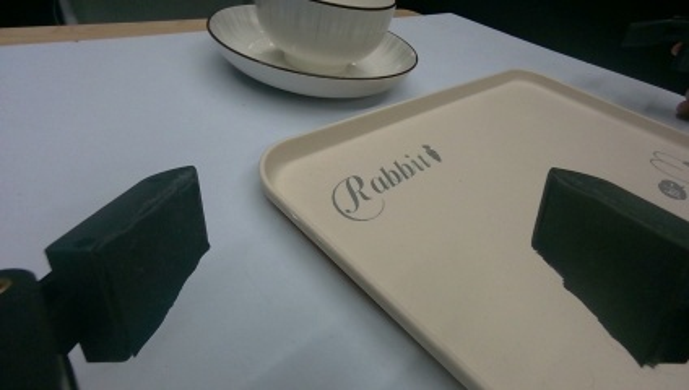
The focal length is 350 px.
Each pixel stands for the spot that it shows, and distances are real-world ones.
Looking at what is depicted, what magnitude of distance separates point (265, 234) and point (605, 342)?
156 millimetres

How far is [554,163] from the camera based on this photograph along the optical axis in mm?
270

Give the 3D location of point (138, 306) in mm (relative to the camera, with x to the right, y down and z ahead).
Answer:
(-37, 20, 63)

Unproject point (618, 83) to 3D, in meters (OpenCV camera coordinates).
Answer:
(0.375, -0.153, 0.479)

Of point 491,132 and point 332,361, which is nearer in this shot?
point 332,361

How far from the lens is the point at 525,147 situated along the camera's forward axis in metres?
0.28

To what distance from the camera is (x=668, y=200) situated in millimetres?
256

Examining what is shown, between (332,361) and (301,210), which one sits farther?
(301,210)

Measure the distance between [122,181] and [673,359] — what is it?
204mm

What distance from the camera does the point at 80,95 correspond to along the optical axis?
0.23 m

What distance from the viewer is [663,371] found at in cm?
14.6

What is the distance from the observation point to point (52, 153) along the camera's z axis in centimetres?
17.8

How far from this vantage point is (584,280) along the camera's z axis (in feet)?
0.25

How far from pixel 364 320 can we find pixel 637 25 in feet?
1.50

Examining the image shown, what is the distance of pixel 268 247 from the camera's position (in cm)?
15.9

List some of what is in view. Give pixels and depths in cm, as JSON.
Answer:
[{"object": "tray", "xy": [455, 244], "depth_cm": 18.0}, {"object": "bowl", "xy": [325, 33], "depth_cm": 25.1}]

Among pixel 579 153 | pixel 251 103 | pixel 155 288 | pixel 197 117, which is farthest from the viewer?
pixel 579 153

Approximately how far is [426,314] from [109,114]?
0.21 meters
